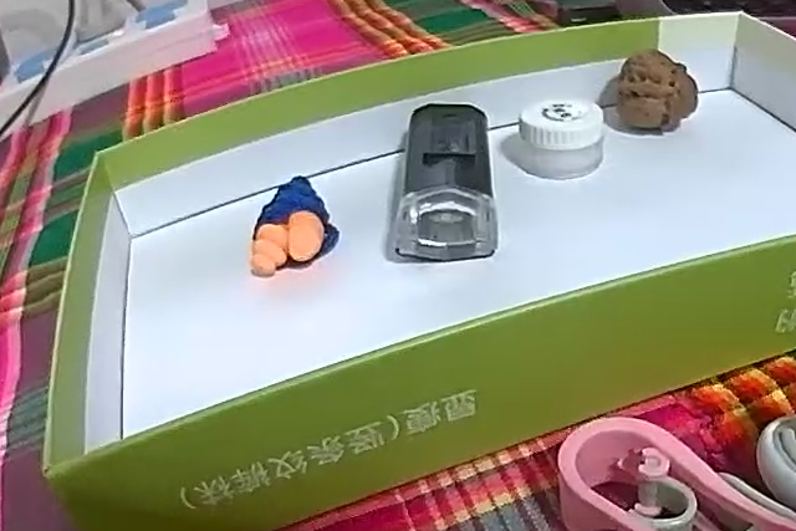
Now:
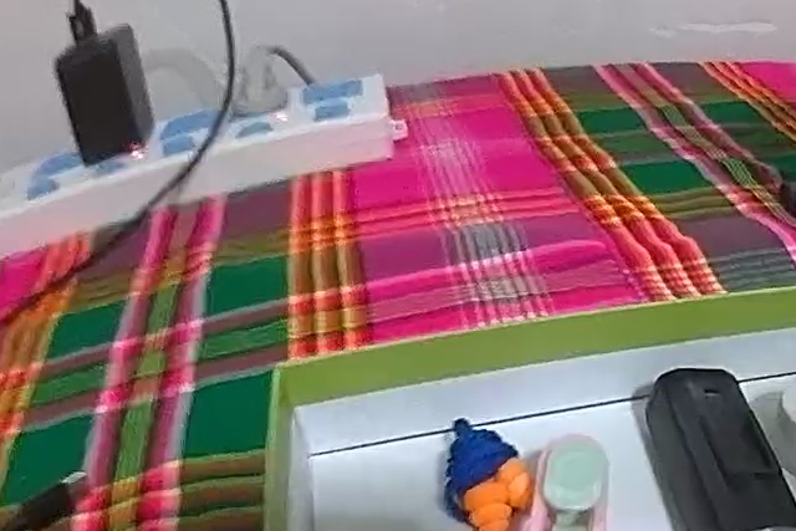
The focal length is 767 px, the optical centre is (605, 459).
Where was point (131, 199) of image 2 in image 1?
out of view
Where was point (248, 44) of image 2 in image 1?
out of view
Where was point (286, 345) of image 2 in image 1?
hidden
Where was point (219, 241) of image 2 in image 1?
[67, 134]
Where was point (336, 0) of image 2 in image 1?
out of view
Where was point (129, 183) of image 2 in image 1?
out of view
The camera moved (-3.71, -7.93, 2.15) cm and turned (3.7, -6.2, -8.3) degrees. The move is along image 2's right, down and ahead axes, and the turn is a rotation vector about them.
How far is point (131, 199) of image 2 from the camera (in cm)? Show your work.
In image 1: out of view, so can't triangulate
Depth by eye ≈ 31.5 cm
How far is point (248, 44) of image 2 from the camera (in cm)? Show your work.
In image 1: out of view, so can't triangulate
Depth by eye ≈ 43.1 cm
